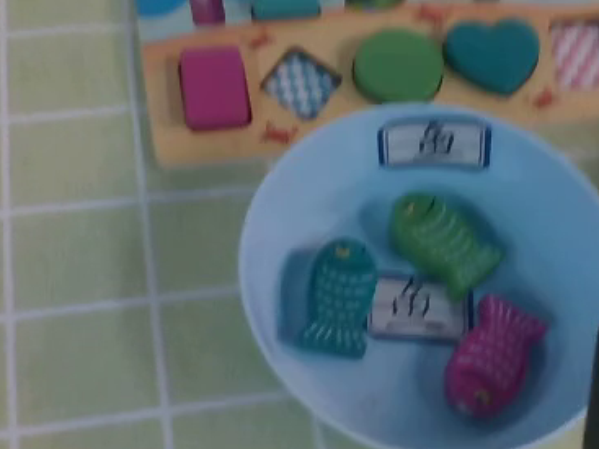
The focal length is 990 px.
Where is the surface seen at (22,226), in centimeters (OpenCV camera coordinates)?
(-9.7, 0.0, 34.9)

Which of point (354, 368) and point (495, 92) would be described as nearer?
point (354, 368)

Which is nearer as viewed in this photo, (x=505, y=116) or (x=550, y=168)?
(x=550, y=168)

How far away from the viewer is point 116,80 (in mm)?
378

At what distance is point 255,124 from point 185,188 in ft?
0.12

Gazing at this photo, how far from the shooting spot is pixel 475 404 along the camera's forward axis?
318mm

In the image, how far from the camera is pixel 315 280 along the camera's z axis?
1.083ft

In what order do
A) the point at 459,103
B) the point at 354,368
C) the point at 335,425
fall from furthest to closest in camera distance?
the point at 459,103, the point at 354,368, the point at 335,425

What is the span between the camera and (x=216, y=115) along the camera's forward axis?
0.36m

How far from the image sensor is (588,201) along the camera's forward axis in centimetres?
31.5

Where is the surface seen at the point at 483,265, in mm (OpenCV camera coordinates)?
(62, 14, 337)

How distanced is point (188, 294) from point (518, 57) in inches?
6.09

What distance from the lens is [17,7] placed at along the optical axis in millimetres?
391

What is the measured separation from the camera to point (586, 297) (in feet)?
1.04

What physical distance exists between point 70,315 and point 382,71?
0.14 m

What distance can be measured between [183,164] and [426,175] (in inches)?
3.47

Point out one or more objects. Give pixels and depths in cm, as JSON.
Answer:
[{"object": "light blue bowl", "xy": [273, 268], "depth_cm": 32.8}]

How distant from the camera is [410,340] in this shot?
0.34 meters
